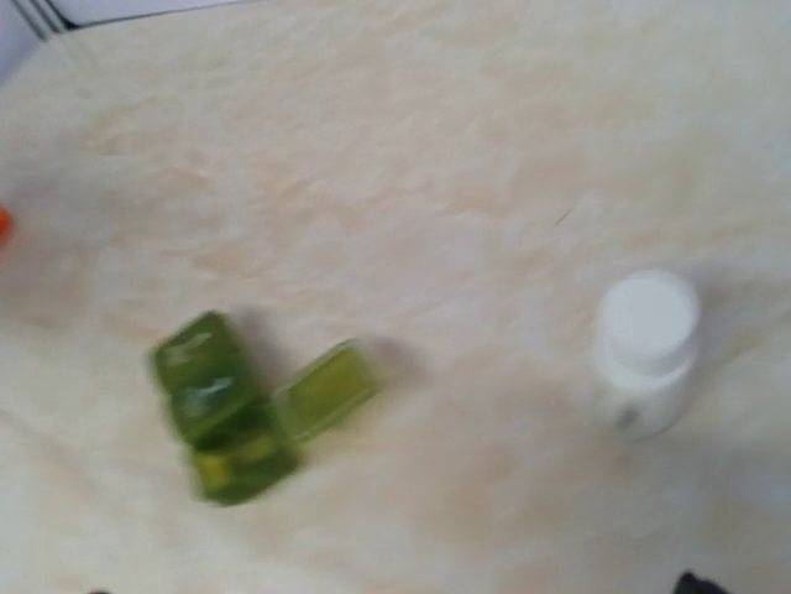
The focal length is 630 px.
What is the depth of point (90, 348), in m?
0.336
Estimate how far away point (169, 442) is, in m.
0.281
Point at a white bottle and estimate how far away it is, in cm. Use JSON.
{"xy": [647, 345], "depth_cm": 17.8}
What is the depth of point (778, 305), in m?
0.229
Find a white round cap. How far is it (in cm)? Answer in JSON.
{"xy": [649, 314], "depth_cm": 18.3}
